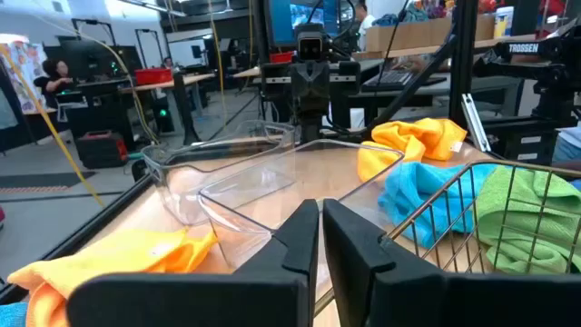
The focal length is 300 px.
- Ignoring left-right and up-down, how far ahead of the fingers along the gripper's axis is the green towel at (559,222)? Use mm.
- 177 mm.
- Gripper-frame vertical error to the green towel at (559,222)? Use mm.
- Down: 107 mm.
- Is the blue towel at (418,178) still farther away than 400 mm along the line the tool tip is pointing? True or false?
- False.
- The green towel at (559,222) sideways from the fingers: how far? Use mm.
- Right: 275 mm.
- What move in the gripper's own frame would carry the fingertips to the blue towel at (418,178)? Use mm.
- Right: 176 mm, down: 110 mm, forward: 307 mm.
